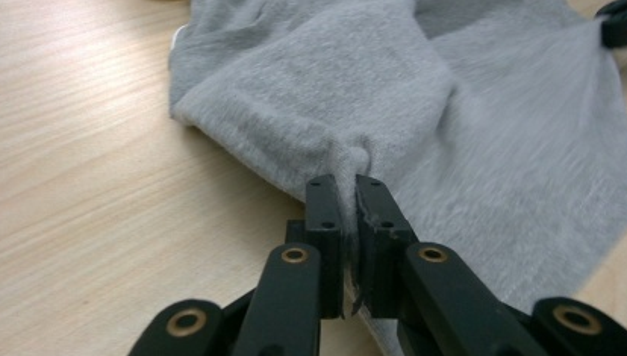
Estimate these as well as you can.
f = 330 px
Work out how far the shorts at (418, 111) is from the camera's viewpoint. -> 6.6 in.
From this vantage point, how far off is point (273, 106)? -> 6.0 in.
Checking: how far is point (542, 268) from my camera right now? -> 6.2 in.
